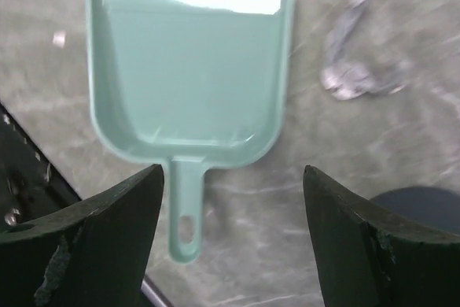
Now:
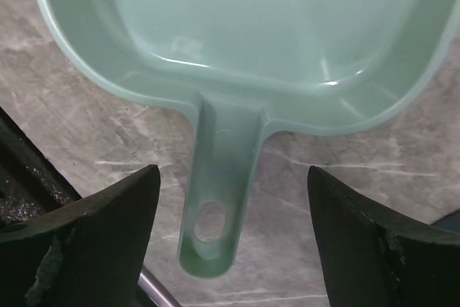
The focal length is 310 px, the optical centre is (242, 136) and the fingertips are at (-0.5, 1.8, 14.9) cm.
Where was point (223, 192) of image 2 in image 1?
[189, 208]
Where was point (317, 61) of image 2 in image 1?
[231, 132]
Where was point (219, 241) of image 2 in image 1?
[193, 242]
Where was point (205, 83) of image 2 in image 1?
[173, 151]
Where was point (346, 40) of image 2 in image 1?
[243, 119]
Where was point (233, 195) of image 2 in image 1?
[195, 210]
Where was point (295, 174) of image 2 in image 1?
[240, 199]
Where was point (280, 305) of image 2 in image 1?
out of view
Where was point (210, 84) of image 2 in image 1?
[175, 150]
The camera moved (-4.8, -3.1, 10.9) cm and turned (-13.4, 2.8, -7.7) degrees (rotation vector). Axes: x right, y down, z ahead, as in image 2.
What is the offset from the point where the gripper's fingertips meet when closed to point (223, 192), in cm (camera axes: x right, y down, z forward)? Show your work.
Same point in image 1: (189, 208)
Lens distortion: small
Without the rotation = (189, 208) rotated by (13.4, -2.8, 7.7) degrees = (170, 126)
Shift in y = 126 − 192 = -66 px
Pixels from centre = 126 − 136 = -10 px
Depth = (focal length × move down − pixels from centre × move ahead) / shift = (310 × (-3.1) − (-10) × 10.9) / (-66) = (-961 − (-109)) / (-66) = -852 / (-66) = 12.9 cm
Right of the camera = (x − centre x) × depth / focal length = (223 − 242) × 12.9 / 310 = -0.8 cm
Down from the camera = (y − centre y) × depth / focal length = (192 − 136) × 12.9 / 310 = 2.3 cm
Offset = (right, down, depth) − fingertips = (-0.8, 2.3, 12.9) − (-0.5, 1.8, 14.9) = (-0.3, 0.5, -2.0) cm
Between the fingers? maybe
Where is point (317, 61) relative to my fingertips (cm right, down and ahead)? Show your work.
Same point in image 1: (231, 132)
Lens distortion: small
Without the rotation = (231, 132) rotated by (13.4, -2.8, 7.7) degrees = (221, 55)
Shift in x = 221 − 317 = -96 px
Pixels from centre = 221 − 242 = -21 px
Depth = (focal length × move right − pixels from centre × move ahead) / shift = (310 × (-4.8) − (-21) × 10.9) / (-96) = (-1488 − (-228.9)) / (-96) = -1259.1 / (-96) = 13.1 cm
Right of the camera = (x − centre x) × depth / focal length = (317 − 242) × 13.1 / 310 = 3.2 cm
Down from the camera = (y − centre y) × depth / focal length = (61 − 136) × 13.1 / 310 = -3.2 cm
Offset = (right, down, depth) − fingertips = (3.2, -3.2, 13.1) − (-0.5, 1.8, 14.9) = (3.7, -5.0, -1.8) cm
Between the fingers? no
